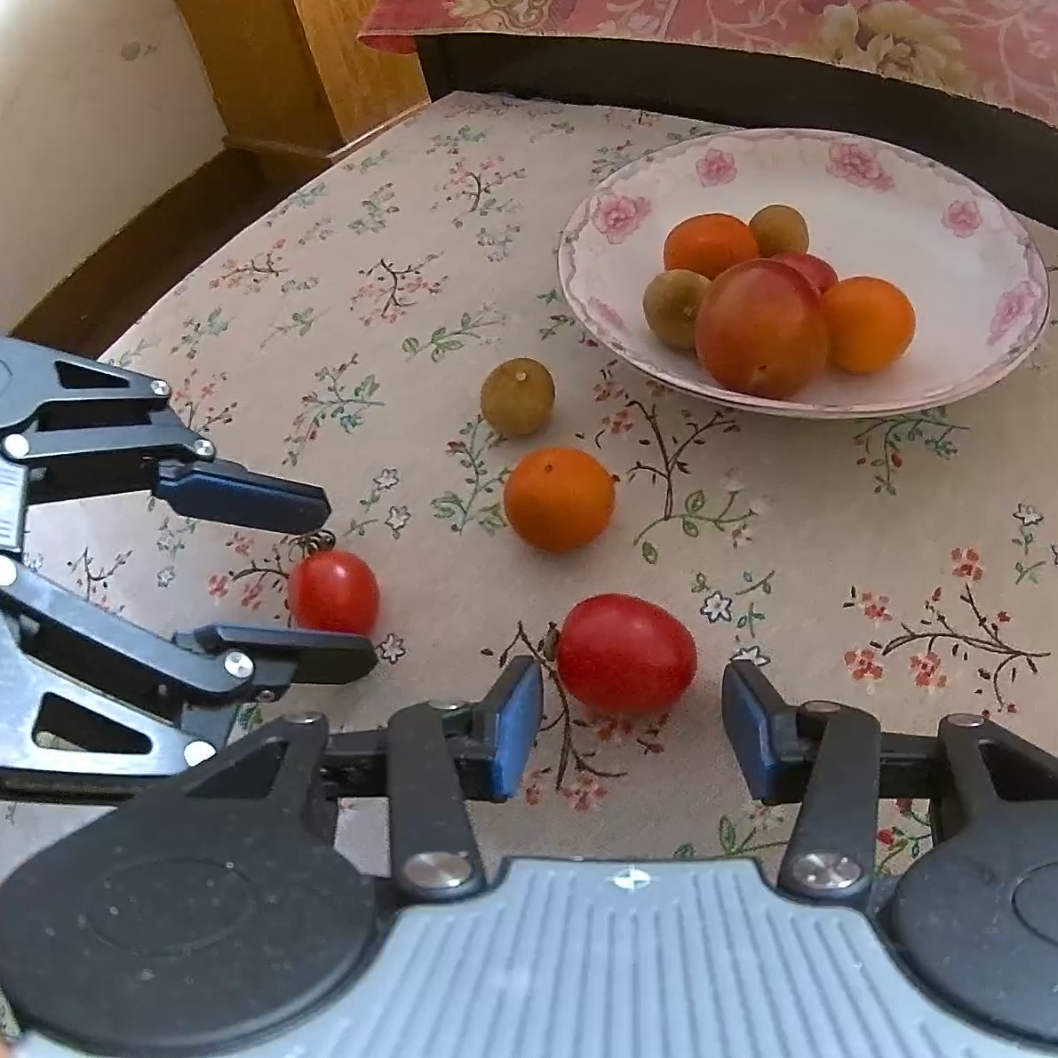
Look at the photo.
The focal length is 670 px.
Operator: Say which is more distant from the camera: the white flower-rimmed plate at (883, 210) or the large red tomato at (622, 655).
Robot: I'd go with the white flower-rimmed plate.
Operator: How much jaw opening does the large red tomato at (622, 655) require? A rough figure will do.
Robot: About 31mm.
